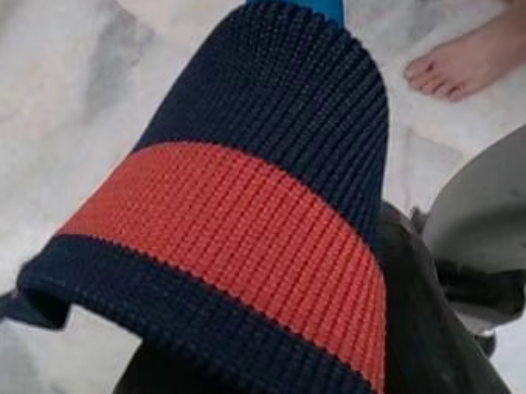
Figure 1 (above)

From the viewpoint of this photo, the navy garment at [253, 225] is six centimetres away.
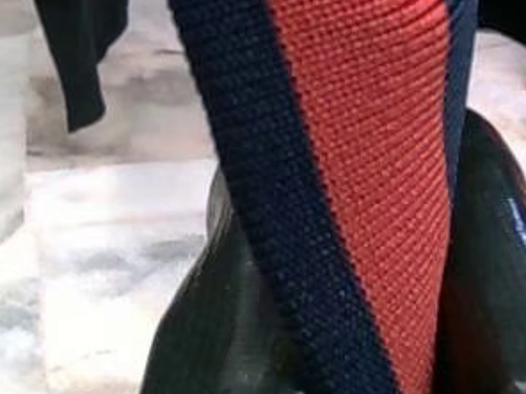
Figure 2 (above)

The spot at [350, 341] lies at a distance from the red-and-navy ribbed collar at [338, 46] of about two centimetres.
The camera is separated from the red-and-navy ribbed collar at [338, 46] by five centimetres.
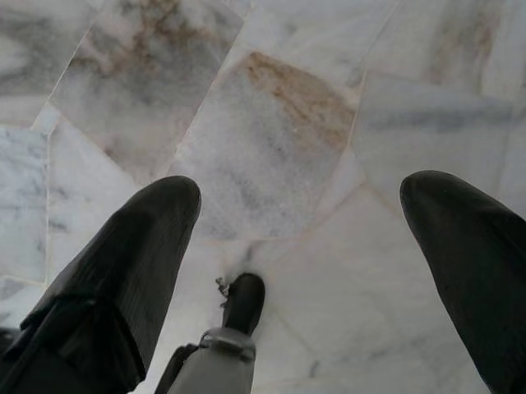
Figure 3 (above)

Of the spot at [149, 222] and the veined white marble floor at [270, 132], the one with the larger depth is the veined white marble floor at [270, 132].
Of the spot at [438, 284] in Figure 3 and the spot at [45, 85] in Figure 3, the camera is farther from the spot at [45, 85] in Figure 3.
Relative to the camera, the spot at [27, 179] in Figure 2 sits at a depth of one hundred twenty-two centimetres.
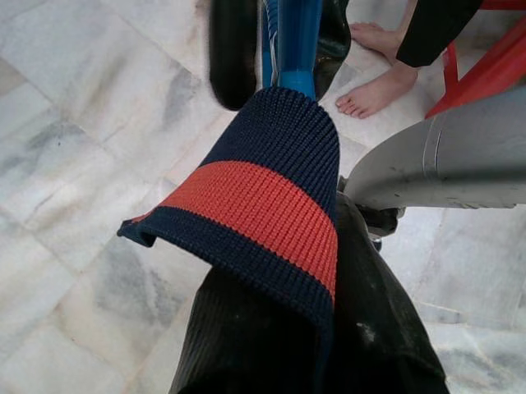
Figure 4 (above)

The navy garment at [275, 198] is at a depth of six centimetres.
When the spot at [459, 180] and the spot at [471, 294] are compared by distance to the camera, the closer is the spot at [459, 180].
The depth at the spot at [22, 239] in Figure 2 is one hundred fourteen centimetres.
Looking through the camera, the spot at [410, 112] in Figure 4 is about ninety-five centimetres away.
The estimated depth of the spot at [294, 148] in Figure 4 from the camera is six centimetres.
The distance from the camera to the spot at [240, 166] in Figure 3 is sixty-eight centimetres.
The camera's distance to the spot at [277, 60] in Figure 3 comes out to seventy-one centimetres.
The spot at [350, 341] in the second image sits six centimetres from the camera.
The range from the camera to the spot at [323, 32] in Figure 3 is seventy-one centimetres.
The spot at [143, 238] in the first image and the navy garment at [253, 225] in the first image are one centimetre apart.
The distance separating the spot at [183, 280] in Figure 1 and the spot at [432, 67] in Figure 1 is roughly ninety-five centimetres.
